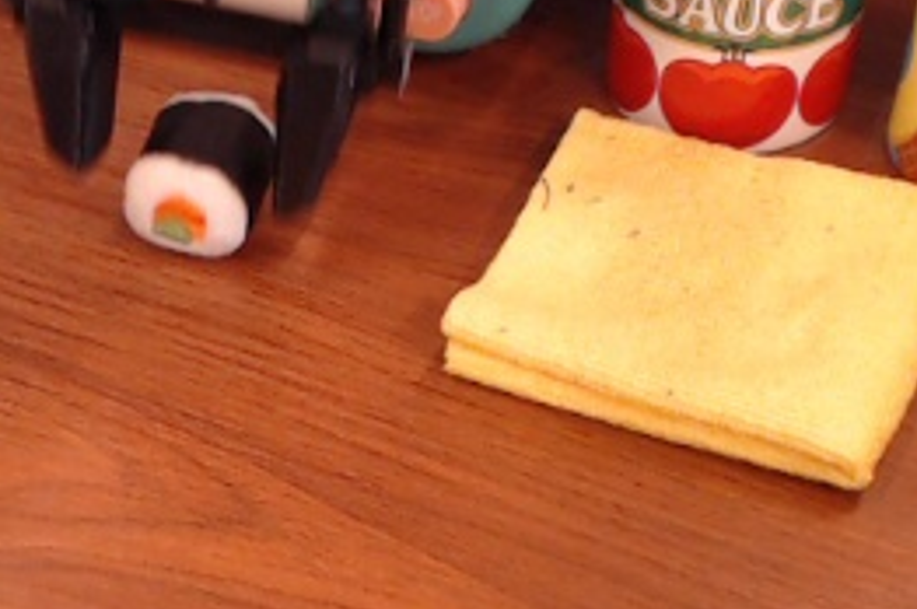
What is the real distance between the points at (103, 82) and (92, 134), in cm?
1.3
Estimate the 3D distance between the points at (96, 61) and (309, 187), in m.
0.062
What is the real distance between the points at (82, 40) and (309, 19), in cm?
5.5
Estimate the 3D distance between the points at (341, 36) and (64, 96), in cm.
7.2
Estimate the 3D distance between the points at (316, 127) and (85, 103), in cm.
6.1
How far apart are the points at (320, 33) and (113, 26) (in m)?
0.053
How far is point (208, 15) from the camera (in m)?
0.503
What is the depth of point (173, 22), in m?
0.507
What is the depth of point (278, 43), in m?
0.503
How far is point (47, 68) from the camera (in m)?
0.513
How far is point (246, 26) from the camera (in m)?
0.502
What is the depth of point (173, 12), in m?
0.505
